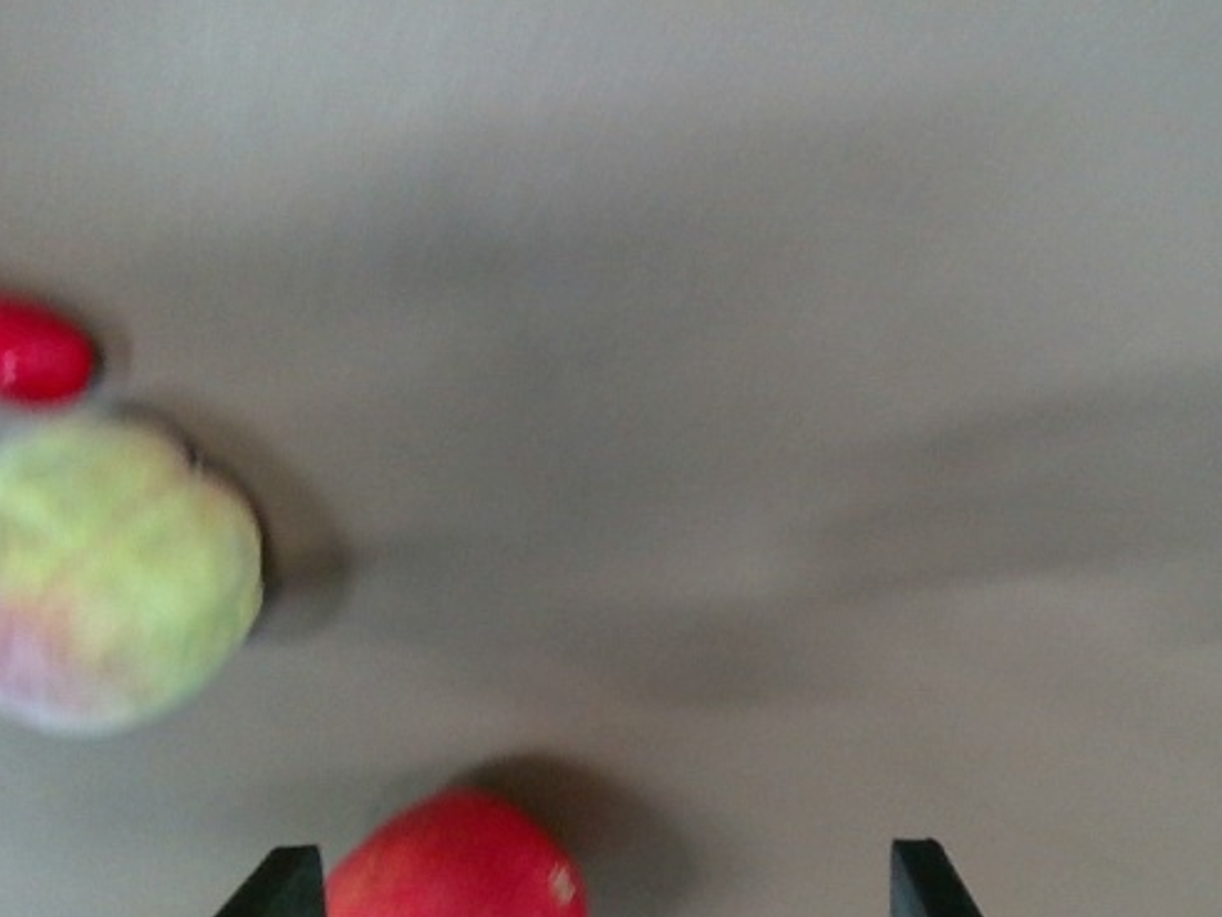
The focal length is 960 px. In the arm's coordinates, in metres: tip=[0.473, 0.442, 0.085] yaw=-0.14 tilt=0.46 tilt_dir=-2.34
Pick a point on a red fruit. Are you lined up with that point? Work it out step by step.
Red fruit: at (454, 905)
Going straight down, the gripper lands at: (721, 600)
Offset right in the image ≈ -0.057 m
Offset up in the image ≈ -0.073 m
Image right, in the arm's axes = (cos(yaw), sin(yaw)) = (cos(-0.14), sin(-0.14)) = (0.990, -0.140)
Image up, in the arm's axes = (-sin(yaw), cos(yaw)) = (0.140, 0.990)
Move = offset right × image right + offset up × image up = -0.057 × (0.990, -0.140) + (-0.073) × (0.140, 0.990) = (-0.067, -0.064) m
Goal = tip + move = (0.473, 0.442) + (-0.067, -0.064) = (0.406, 0.378) m
Length of the move = √((-0.067)² + (-0.064)²) = 0.093 m
Lined up (within 0.02 m)? 0.093 ≥ 0.02, so no
